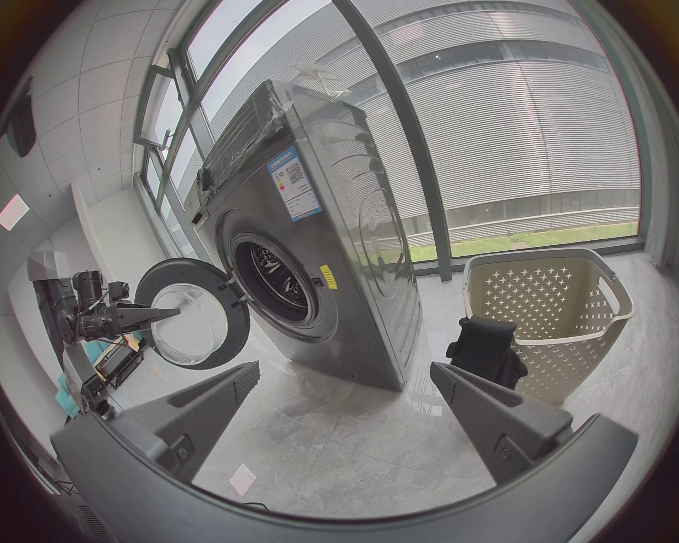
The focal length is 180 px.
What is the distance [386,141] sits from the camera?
739 millimetres

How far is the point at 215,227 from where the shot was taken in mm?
466

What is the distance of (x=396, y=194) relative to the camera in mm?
870

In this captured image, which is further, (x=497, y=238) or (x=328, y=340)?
(x=497, y=238)

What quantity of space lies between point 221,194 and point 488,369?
0.65m

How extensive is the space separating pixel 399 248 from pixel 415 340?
36.5 cm

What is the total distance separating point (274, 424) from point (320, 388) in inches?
9.27

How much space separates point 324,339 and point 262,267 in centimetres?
34.8

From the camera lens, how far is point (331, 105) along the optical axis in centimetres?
30.6

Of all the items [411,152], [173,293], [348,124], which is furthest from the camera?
[411,152]

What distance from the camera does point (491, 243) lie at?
80.7 centimetres

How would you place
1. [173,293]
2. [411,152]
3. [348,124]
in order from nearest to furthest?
1. [348,124]
2. [173,293]
3. [411,152]

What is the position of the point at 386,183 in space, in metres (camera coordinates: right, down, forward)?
(0.142, -0.268, 0.521)

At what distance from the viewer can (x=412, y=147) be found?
0.65m

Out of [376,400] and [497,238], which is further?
[497,238]

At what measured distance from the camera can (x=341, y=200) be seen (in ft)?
0.99

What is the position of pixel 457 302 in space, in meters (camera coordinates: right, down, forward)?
(0.537, 0.142, 0.750)

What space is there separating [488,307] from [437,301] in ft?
1.17

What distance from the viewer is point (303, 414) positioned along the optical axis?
0.57 m

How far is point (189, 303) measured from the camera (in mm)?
512

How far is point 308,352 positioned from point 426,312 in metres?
0.54

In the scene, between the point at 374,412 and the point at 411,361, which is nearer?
the point at 374,412

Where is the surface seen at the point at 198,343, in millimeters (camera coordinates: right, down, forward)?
(-524, 266, 548)
